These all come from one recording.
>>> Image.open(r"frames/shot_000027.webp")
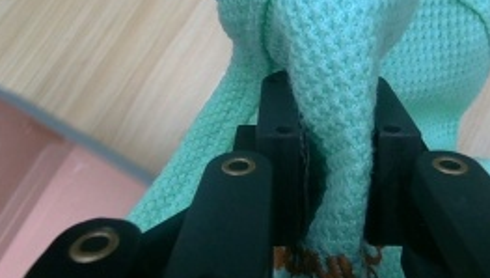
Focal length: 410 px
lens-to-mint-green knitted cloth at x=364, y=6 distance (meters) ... 0.084
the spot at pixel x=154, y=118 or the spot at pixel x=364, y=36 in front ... spot at pixel x=364, y=36
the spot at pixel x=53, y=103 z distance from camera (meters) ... 0.349
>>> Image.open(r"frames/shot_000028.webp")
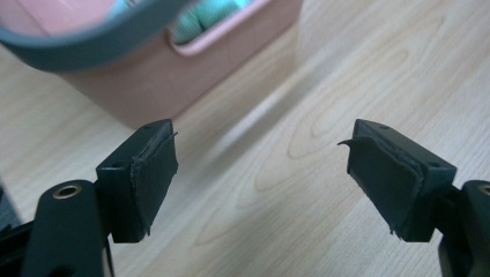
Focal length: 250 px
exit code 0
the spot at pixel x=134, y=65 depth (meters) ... 0.113
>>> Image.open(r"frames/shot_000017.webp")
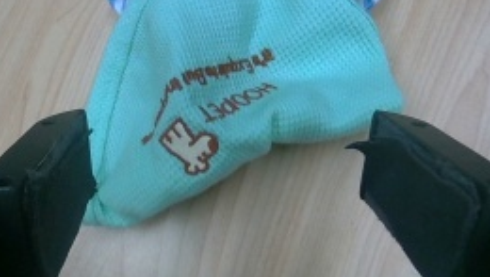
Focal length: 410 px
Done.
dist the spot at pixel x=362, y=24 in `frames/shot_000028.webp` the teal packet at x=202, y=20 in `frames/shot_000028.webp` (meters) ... 0.128
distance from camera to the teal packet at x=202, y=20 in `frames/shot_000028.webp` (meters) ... 0.169
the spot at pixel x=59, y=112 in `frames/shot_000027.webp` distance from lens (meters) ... 0.346
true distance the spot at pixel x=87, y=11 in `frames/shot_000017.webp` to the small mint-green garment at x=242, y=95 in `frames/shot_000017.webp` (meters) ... 0.129
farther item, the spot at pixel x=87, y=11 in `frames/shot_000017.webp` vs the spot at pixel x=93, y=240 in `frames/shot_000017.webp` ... spot at pixel x=87, y=11 in `frames/shot_000017.webp`
